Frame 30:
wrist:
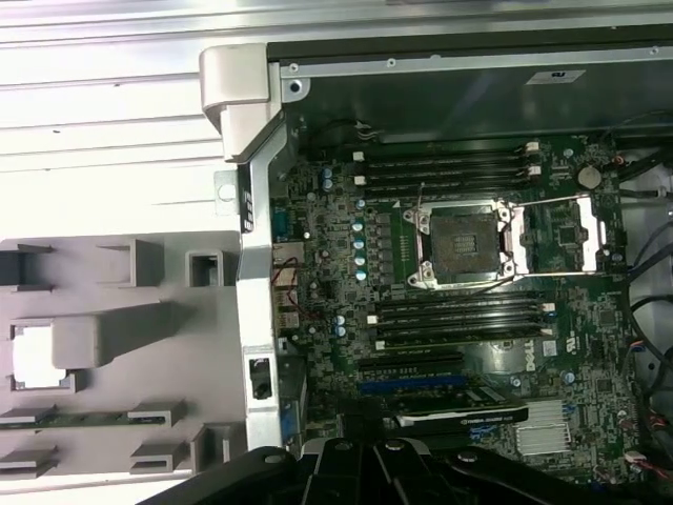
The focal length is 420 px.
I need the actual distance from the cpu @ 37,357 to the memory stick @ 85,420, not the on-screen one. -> 67 millimetres
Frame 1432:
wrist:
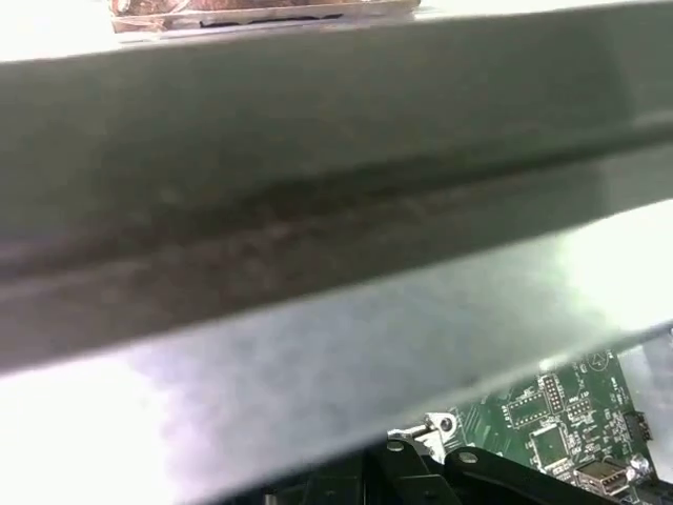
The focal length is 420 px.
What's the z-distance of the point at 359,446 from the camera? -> 130 millimetres
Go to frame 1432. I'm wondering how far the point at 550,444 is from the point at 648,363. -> 84 millimetres
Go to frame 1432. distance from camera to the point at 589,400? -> 193 millimetres
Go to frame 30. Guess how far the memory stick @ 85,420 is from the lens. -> 347 millimetres
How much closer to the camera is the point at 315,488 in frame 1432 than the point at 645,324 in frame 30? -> 280 millimetres
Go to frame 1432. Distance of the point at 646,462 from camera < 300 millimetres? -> yep
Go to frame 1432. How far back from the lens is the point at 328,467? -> 117 millimetres
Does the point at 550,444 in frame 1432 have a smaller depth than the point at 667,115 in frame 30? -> yep
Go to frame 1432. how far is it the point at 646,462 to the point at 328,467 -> 171 millimetres
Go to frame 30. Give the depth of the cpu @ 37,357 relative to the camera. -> 346 millimetres
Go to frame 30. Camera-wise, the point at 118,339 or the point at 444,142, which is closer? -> the point at 118,339
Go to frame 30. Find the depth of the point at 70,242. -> 365 millimetres
